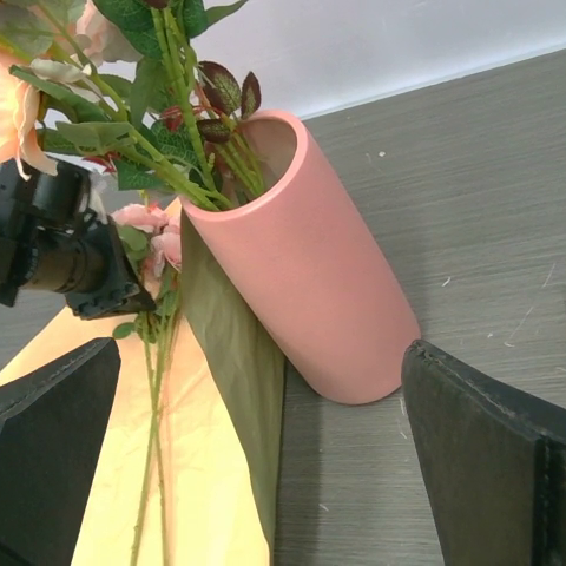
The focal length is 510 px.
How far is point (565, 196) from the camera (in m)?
0.51
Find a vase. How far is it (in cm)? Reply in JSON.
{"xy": [295, 248], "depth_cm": 30.7}
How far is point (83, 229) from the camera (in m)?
0.52
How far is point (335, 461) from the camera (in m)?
0.47
